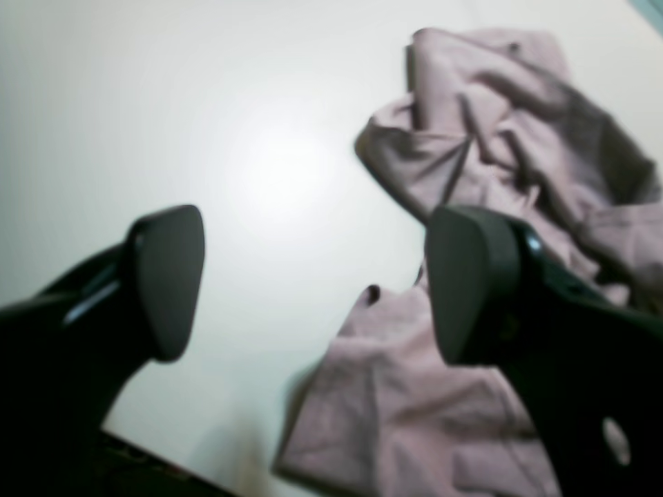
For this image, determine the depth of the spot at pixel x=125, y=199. About 0.207 metres.
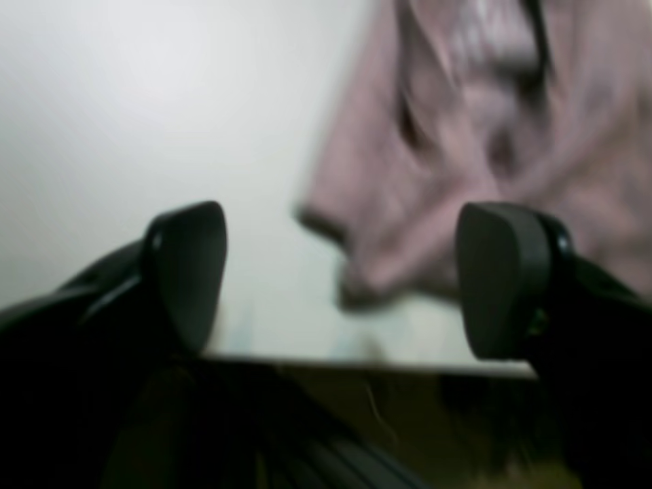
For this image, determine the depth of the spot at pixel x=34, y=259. About 0.120 metres.
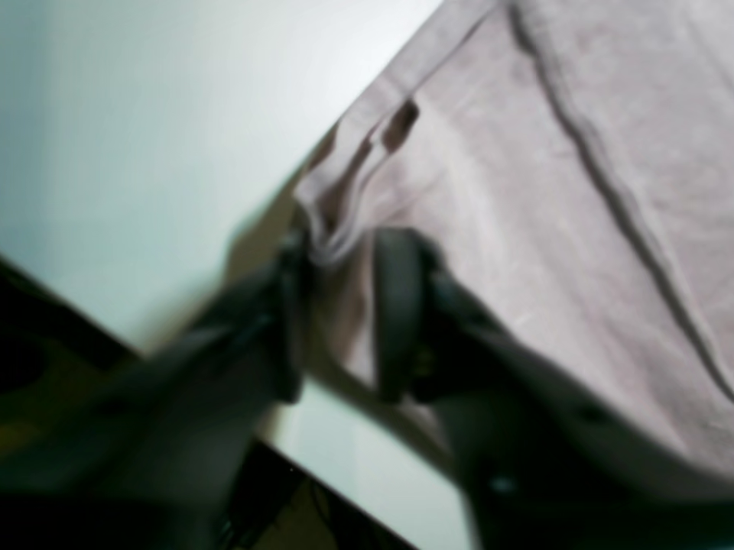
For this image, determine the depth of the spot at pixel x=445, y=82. About 0.153 metres.
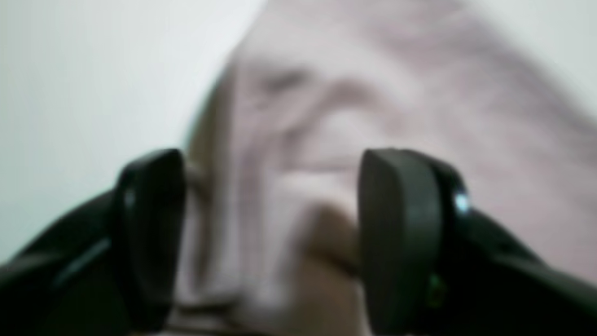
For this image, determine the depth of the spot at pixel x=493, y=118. About 0.175 metres.
